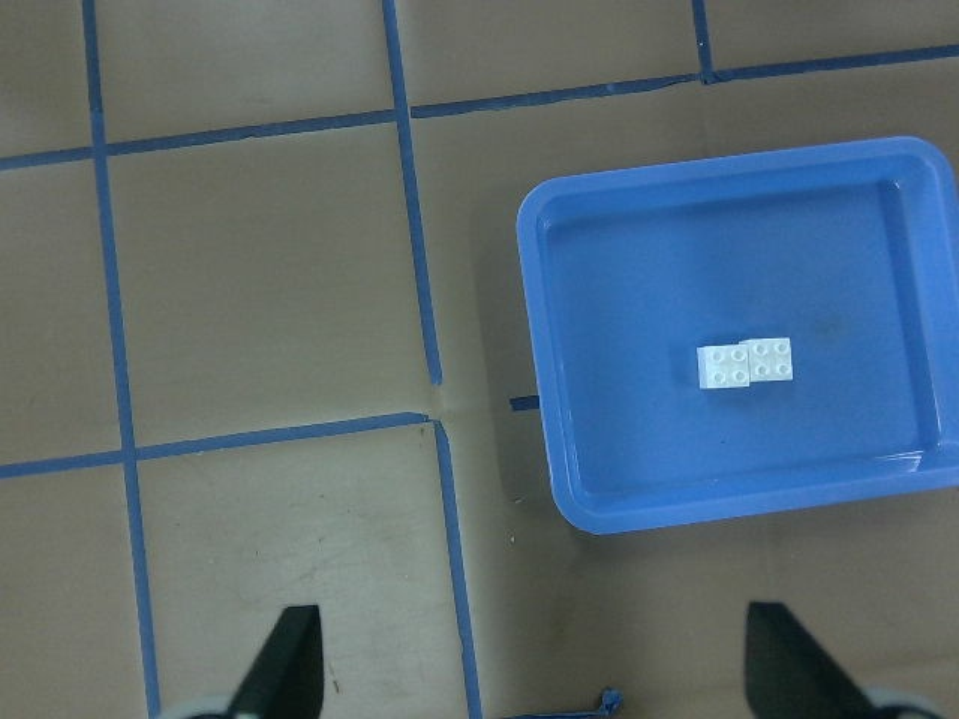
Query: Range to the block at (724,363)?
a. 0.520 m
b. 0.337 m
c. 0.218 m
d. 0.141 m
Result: a
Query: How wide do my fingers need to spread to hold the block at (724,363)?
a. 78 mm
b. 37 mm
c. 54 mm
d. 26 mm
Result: b
